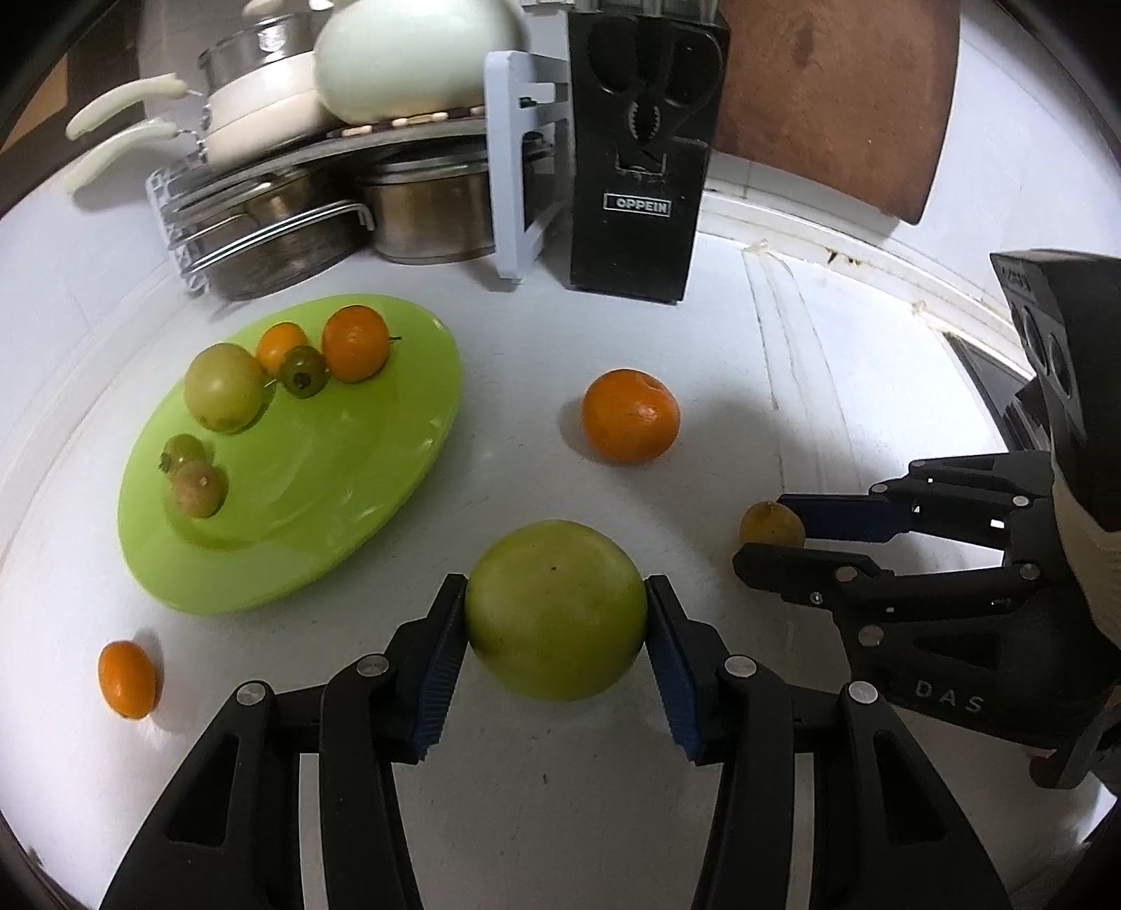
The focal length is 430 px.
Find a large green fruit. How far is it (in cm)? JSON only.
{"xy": [555, 610], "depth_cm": 9.0}
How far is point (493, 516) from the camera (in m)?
0.173
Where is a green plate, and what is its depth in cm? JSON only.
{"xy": [316, 505], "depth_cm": 16.6}
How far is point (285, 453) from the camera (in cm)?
18.7
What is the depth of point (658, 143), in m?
0.191
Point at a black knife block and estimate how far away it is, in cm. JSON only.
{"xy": [638, 176], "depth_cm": 21.5}
